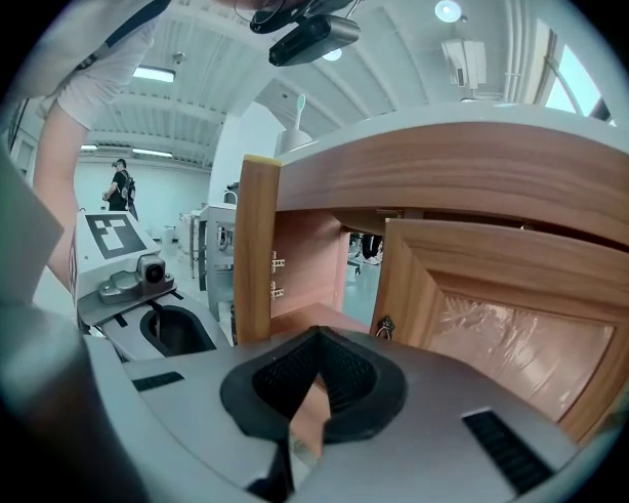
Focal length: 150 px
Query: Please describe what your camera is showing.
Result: A gripper with dark fingers is in front of a wooden cabinet with a white top in a bright, white-ceilinged room, with another gripper-like device to the left and a person in dark clothes in the background.
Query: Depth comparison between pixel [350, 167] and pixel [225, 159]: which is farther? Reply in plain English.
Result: Pixel [225, 159] is further.
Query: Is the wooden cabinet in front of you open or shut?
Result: The cabinet is open.
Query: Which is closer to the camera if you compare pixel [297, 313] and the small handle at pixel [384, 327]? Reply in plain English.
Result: The small handle at pixel [384, 327].
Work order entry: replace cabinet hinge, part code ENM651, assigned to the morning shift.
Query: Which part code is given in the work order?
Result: ENM651
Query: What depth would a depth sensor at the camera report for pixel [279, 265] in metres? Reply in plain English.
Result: About 0.379 metres from the camera.
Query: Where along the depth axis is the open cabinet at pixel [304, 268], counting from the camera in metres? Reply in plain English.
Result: 0.447 metres or so.
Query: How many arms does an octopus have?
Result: An octopus has eight arms.
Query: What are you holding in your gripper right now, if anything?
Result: Nothing that can be seen
